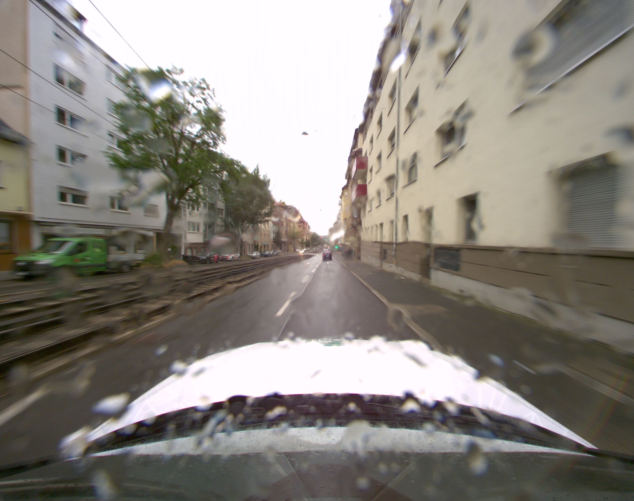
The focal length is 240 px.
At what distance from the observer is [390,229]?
15.9 m

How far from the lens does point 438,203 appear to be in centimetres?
864

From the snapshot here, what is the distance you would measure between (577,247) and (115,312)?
33.2 feet

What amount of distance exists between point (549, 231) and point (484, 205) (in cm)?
187

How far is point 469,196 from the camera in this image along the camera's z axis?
7108 mm

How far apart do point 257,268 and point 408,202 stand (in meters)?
13.8

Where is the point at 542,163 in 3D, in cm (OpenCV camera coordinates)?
(414, -158, 445)

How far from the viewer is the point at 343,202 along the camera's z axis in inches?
2342

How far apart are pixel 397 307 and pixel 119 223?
24.9 meters

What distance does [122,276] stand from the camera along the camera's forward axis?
14.2 meters

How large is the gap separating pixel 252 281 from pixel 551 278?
34.2 ft

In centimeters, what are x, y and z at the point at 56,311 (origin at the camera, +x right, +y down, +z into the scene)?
(-643, 149, 576)

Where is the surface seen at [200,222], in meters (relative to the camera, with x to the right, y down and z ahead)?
(-17.67, -3.90, 34.69)

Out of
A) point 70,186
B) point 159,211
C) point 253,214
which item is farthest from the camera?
point 253,214

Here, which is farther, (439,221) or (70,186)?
(70,186)

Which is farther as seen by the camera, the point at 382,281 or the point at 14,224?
the point at 14,224

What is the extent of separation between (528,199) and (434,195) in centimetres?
438

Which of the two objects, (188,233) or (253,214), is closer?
(188,233)

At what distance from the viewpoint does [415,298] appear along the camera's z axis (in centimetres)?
705

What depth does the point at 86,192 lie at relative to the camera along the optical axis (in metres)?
18.1

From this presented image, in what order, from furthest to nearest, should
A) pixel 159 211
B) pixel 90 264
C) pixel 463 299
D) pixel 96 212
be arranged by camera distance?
pixel 159 211
pixel 96 212
pixel 90 264
pixel 463 299

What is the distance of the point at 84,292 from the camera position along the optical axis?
8664mm

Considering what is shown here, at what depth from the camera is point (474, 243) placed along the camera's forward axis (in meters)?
6.69
